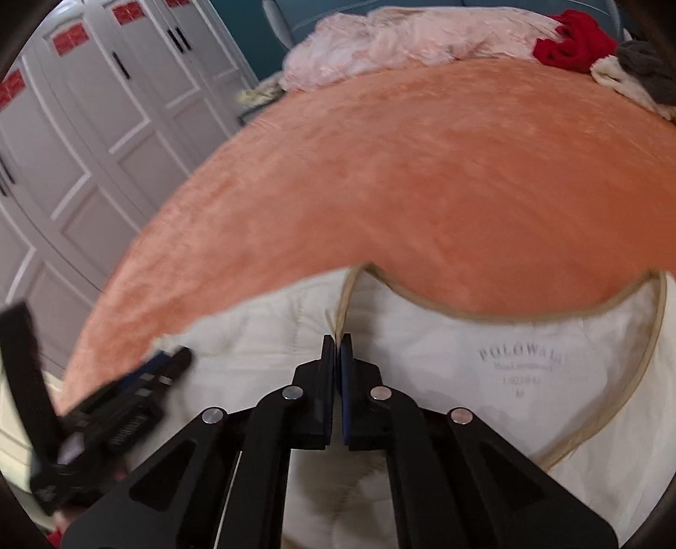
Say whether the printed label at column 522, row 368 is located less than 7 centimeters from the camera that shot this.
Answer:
No.
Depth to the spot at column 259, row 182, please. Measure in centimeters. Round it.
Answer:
Roughly 35 centimeters.
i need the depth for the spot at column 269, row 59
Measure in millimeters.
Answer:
Approximately 1235 millimeters.
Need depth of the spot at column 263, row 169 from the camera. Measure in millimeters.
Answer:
Around 378 millimeters.
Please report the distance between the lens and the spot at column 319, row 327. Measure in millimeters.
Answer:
137 millimeters.
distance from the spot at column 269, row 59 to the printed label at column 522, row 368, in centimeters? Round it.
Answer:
192 centimeters
